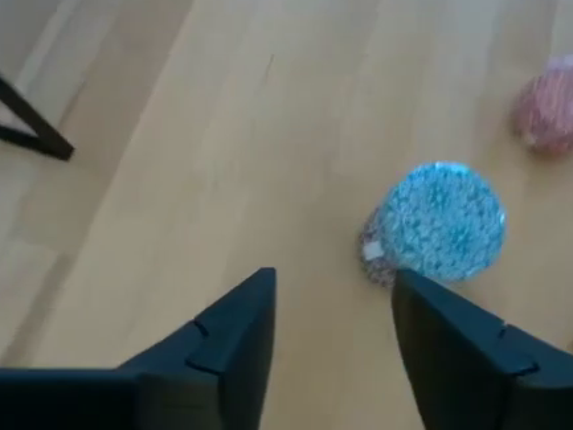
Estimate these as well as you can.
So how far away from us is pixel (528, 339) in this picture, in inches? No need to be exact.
Roughly 3 in.
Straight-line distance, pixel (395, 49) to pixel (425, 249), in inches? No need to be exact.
Roughly 7 in.
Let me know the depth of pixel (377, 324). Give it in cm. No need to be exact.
Roughly 28 cm.
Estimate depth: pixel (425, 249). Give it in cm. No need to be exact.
Roughly 21 cm.
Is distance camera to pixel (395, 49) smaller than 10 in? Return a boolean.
False
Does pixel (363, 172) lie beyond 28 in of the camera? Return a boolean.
False
